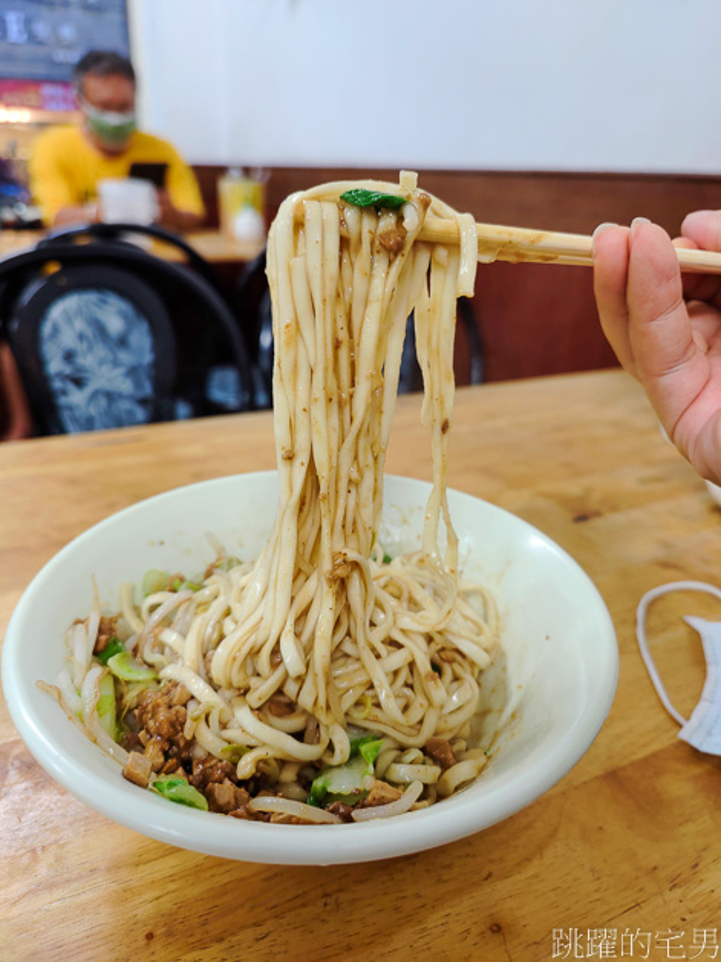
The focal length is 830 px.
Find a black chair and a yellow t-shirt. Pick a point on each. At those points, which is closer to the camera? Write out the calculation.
Black chair: pixel (409, 365), depth ≈ 138.8 cm
Yellow t-shirt: pixel (91, 166), depth ≈ 229.7 cm
Compare the depths: 138.8 < 229.7
Closer to the camera: black chair
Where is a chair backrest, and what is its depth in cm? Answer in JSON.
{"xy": [94, 350], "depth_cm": 117.5}
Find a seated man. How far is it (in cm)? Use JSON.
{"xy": [107, 152], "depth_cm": 231.2}
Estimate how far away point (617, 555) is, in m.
0.824
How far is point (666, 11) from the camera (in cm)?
119.8
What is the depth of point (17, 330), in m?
1.121
